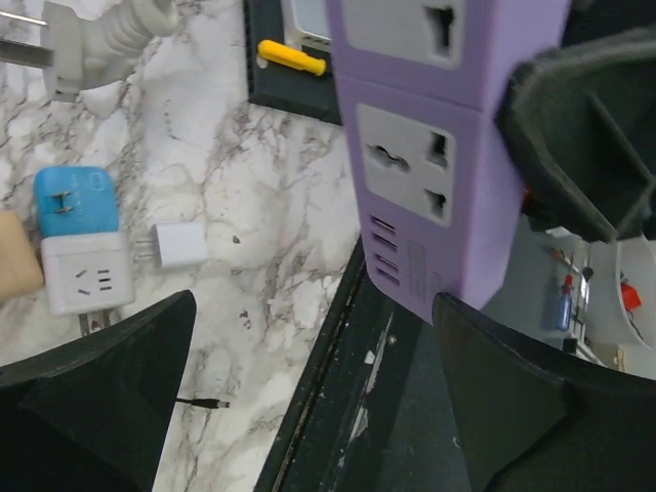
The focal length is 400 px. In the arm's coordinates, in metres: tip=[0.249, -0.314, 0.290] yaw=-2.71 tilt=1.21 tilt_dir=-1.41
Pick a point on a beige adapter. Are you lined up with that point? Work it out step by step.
Beige adapter: pixel (22, 276)
Going straight down, the gripper lands at: (148, 331)
Error right in the image ≈ -0.097 m
Error up in the image ≈ 0.031 m
Image right, in the arm's axes = (cos(yaw), sin(yaw)) = (cos(-2.71), sin(-2.71)) = (-0.908, -0.418)
Image up, in the arm's axes = (-sin(yaw), cos(yaw)) = (0.418, -0.908)
Move = error right × image right + error up × image up = -0.097 × (-0.908, -0.418) + 0.031 × (0.418, -0.908) = (0.101, 0.012) m
New position = tip + move = (0.249, -0.314) + (0.101, 0.012) = (0.350, -0.302) m
Distance to move = √(0.101² + 0.012²) = 0.102 m
Lined up (within 0.02 m)? 0.102 ≥ 0.02, so no
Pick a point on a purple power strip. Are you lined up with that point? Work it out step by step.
Purple power strip: pixel (422, 256)
Going straight down, the gripper lands at: (148, 331)
Error right in the image ≈ 0.024 m
Error up in the image ≈ 0.013 m
Image right, in the arm's axes = (cos(yaw), sin(yaw)) = (cos(-2.71), sin(-2.71)) = (-0.908, -0.418)
Image up, in the arm's axes = (-sin(yaw), cos(yaw)) = (0.418, -0.908)
Move = error right × image right + error up × image up = 0.024 × (-0.908, -0.418) + 0.013 × (0.418, -0.908) = (-0.016, -0.022) m
New position = tip + move = (0.249, -0.314) + (-0.016, -0.022) = (0.233, -0.336) m
Distance to move = √((-0.016)² + (-0.022)²) = 0.027 m
Lined up (within 0.02 m)? 0.027 ≥ 0.02, so no
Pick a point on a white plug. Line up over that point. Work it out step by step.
White plug: pixel (87, 267)
Going straight down, the gripper lands at: (148, 331)
Error right in the image ≈ -0.060 m
Error up in the image ≈ 0.042 m
Image right, in the arm's axes = (cos(yaw), sin(yaw)) = (cos(-2.71), sin(-2.71)) = (-0.908, -0.418)
Image up, in the arm's axes = (-sin(yaw), cos(yaw)) = (0.418, -0.908)
Move = error right × image right + error up × image up = -0.060 × (-0.908, -0.418) + 0.042 × (0.418, -0.908) = (0.072, -0.013) m
New position = tip + move = (0.249, -0.314) + (0.072, -0.013) = (0.321, -0.327) m
Distance to move = √(0.072² + (-0.013)²) = 0.073 m
Already lined up (within 0.02 m)? 0.073 ≥ 0.02, so no
